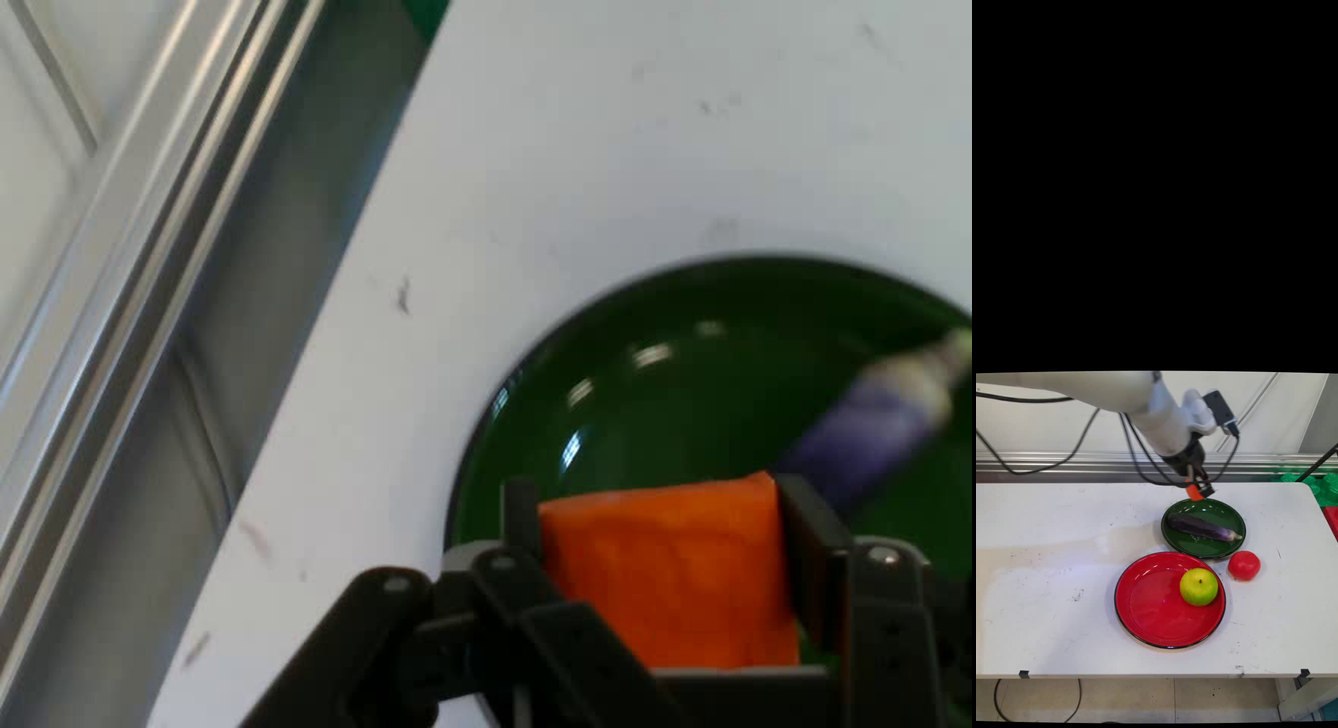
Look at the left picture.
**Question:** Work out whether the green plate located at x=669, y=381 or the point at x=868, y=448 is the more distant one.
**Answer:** The green plate located at x=669, y=381

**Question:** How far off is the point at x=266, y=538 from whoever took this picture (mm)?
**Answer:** 416 mm

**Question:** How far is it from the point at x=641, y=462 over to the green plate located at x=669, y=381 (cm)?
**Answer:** 3.5 cm

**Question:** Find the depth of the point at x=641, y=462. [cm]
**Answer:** 37.0 cm

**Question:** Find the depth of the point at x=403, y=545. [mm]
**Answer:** 395 mm

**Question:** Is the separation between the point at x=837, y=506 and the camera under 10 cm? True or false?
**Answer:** False

